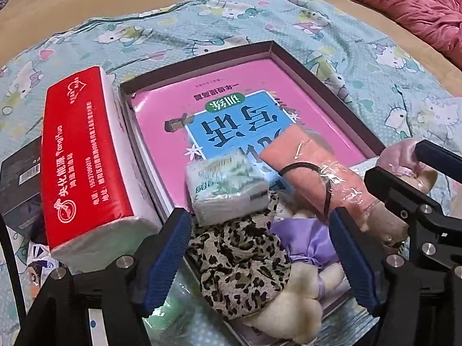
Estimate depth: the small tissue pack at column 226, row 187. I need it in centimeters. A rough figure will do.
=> 17 cm or so.
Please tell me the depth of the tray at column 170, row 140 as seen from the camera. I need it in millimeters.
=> About 250 mm.
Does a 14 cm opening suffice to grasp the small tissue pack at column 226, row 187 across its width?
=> Yes
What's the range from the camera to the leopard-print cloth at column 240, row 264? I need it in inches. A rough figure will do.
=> It's roughly 6 in from the lens.
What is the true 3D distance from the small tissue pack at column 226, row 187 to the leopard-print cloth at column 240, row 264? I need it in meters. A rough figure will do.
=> About 0.05 m, straight-line.
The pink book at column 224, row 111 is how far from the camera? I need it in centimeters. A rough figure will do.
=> Roughly 29 cm from the viewpoint.
